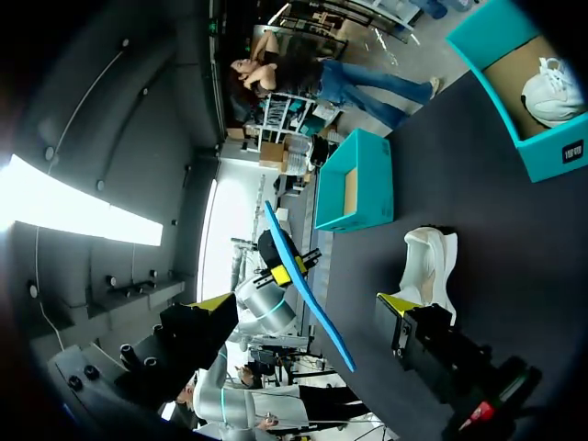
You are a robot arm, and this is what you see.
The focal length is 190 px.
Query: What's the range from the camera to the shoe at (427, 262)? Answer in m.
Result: 0.37 m.
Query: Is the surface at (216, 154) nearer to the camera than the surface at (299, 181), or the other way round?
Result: The surface at (299, 181).
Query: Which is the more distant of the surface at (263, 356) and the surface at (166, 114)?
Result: The surface at (166, 114).
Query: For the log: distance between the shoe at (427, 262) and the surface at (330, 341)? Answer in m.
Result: 0.69 m.
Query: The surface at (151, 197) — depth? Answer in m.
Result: 2.84 m.
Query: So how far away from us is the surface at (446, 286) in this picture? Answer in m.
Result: 0.33 m.
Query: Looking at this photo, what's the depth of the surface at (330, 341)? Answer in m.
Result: 0.83 m.
